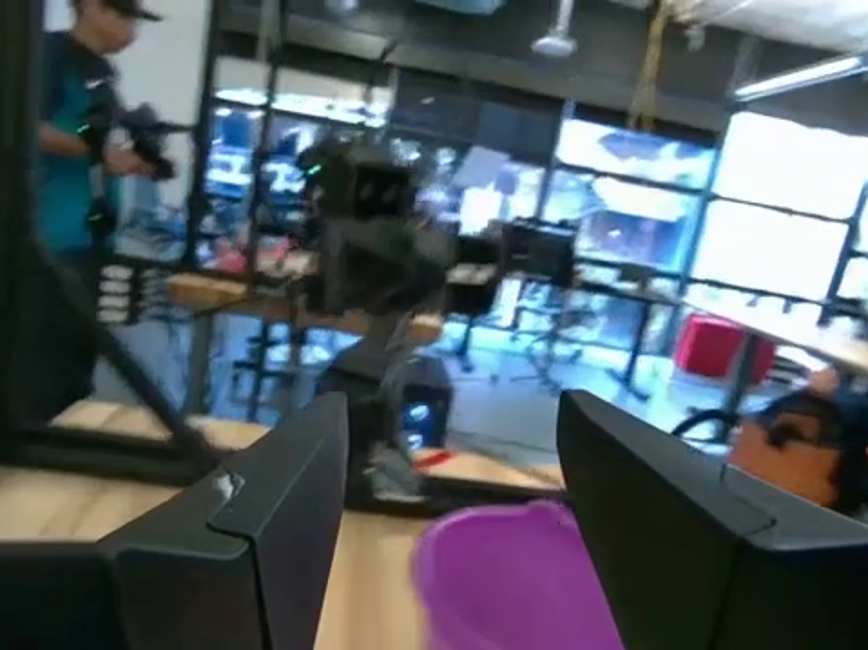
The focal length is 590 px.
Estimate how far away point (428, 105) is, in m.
4.414
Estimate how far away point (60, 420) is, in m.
0.694
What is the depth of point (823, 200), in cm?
439.4
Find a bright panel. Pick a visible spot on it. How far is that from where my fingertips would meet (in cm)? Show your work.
Where the fingertips would meet: at (470, 423), depth ~ 10.9 cm
Bright panel: at (823, 196), depth ~ 438.7 cm
Forward = object depth - fingertip depth = 438.7 - 10.9 = 427.8 cm
Right of the fingertips ~ 306.3 cm
Down from the fingertips ~ -96.3 cm
Straight-line distance = sqrt(forward**2 + right**2 + down**2) = sqrt(427.8**2 + 306.3**2 + (-96.3)**2) = 534.9 cm
